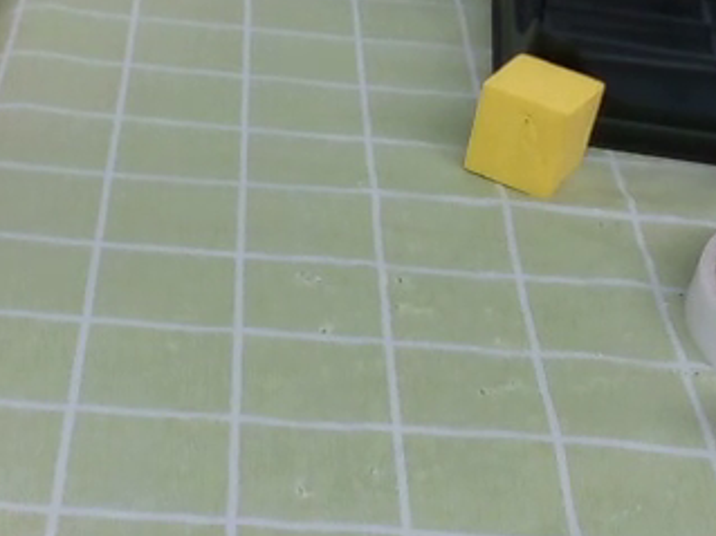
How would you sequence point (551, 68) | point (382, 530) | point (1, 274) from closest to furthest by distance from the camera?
1. point (382, 530)
2. point (1, 274)
3. point (551, 68)

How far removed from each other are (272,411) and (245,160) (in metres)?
0.142

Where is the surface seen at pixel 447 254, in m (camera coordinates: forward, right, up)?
(0.490, 0.032, 0.005)

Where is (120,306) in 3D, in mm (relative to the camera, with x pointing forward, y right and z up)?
(441, -78, -12)

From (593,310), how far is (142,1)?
26.9 centimetres

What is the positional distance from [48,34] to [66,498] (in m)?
0.275

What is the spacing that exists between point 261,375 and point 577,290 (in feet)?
0.412

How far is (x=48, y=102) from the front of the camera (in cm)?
54.0

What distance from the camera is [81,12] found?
604 mm

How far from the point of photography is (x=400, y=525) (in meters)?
0.381

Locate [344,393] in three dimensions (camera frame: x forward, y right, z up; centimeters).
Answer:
(42.2, -0.4, -3.9)

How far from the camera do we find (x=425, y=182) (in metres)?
0.527

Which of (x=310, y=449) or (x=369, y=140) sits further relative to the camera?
(x=369, y=140)

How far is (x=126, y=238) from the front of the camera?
0.472m

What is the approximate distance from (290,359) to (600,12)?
0.266m

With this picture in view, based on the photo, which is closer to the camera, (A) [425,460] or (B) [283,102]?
(A) [425,460]

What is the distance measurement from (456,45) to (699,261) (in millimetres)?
190

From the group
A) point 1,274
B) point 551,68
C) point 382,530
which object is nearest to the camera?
point 382,530

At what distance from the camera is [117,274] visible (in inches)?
17.89

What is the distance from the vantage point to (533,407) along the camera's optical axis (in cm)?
43.0

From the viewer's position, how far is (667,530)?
0.395 meters

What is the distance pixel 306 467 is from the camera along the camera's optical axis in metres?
0.394

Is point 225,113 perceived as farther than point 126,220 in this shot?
Yes
